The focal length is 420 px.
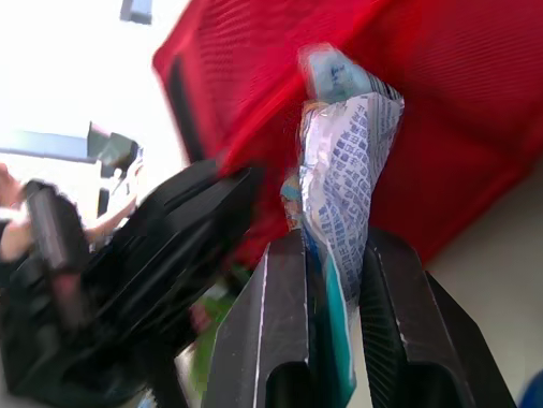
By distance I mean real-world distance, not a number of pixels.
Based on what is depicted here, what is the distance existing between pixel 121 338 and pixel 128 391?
0.080 ft

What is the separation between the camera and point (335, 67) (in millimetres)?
90

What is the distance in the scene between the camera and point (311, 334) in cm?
6.1

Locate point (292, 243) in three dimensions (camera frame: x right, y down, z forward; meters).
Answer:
(0.004, 0.007, 0.080)

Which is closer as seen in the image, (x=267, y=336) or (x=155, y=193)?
(x=267, y=336)

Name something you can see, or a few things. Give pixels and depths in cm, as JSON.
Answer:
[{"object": "crinkly packet", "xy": [345, 143], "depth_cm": 7.6}]

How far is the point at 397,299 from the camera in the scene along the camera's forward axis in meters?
0.06

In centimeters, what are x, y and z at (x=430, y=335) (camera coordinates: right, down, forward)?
(2.3, 1.9, 5.9)

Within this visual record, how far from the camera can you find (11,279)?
0.13m

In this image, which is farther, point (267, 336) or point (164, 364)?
point (164, 364)

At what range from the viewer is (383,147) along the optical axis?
3.53 inches

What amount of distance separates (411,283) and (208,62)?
4.30 inches

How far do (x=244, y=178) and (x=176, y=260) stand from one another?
31mm

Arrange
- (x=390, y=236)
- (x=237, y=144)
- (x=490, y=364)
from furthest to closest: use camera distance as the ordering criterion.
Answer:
1. (x=237, y=144)
2. (x=390, y=236)
3. (x=490, y=364)

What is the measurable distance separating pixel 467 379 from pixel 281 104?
80mm

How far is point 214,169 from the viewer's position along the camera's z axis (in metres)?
0.12

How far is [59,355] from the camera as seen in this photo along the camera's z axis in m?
0.12

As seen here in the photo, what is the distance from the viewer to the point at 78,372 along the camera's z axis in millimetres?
130
